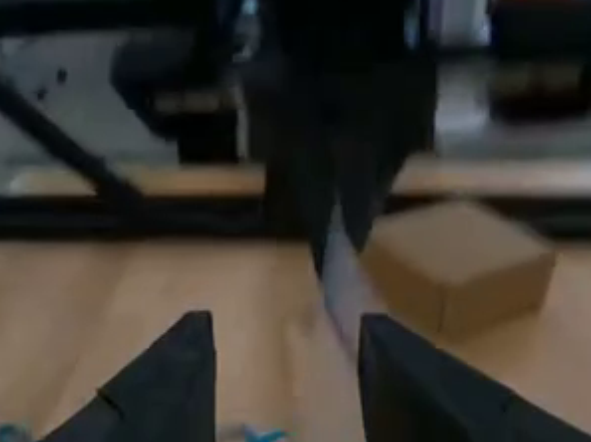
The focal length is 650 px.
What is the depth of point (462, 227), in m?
0.528
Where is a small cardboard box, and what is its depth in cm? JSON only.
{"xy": [458, 267], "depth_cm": 47.7}
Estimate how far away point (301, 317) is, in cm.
52.3
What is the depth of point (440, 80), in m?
0.244
